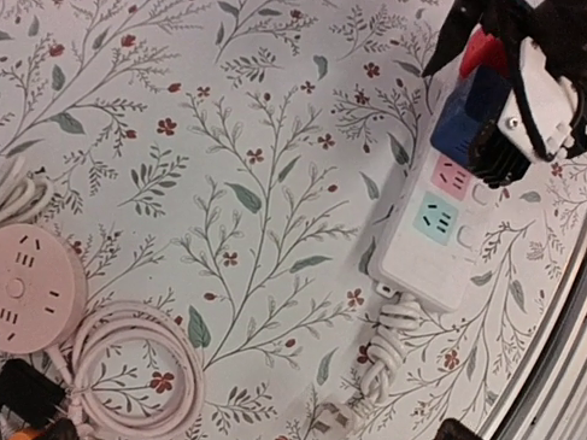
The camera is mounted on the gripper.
The camera is separated from the spot at <84, 110> by 322 millimetres.
The Euclidean distance from the spot at <57, 95> to the spot at <273, 182> measures 215 millimetres.
Weighing the spot at <48, 374> against the spot at <57, 95> for camera distance, the nearer is the spot at <48, 374>.
